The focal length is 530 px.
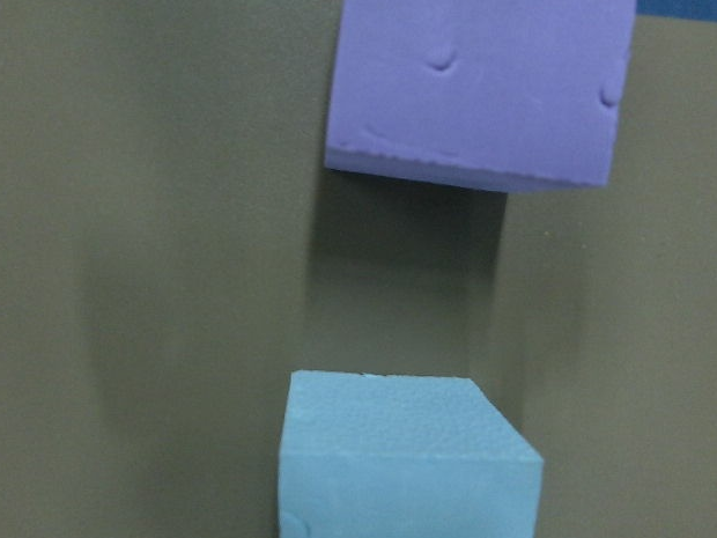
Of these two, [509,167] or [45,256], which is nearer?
[509,167]

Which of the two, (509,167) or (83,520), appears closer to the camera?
(509,167)

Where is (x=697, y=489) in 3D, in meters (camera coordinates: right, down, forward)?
(0.123, 0.080, 0.193)

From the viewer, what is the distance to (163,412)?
174 millimetres

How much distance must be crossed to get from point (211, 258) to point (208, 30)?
0.069 m

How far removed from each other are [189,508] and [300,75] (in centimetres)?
14.6

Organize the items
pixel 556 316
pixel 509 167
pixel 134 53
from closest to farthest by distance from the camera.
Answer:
pixel 509 167, pixel 134 53, pixel 556 316

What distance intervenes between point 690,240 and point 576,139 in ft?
0.319

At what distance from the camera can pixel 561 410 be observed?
185 mm

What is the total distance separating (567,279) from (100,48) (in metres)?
0.165

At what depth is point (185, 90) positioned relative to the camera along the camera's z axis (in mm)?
163

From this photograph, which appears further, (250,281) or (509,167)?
(250,281)

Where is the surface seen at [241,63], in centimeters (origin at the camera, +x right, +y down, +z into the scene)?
(-3.6, -6.3, 16.3)

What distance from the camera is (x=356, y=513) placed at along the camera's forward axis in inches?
4.60

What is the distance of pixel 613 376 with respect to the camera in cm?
18.5

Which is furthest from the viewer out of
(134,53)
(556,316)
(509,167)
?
(556,316)

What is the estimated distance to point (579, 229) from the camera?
7.00 inches

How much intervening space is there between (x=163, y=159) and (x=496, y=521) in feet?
0.447

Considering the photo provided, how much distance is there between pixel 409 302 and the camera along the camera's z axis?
0.176 meters

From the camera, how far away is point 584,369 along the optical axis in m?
0.184

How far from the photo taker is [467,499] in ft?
0.389

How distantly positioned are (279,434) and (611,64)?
143mm

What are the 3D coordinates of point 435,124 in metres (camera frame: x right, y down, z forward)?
(0.016, -0.030, 0.111)
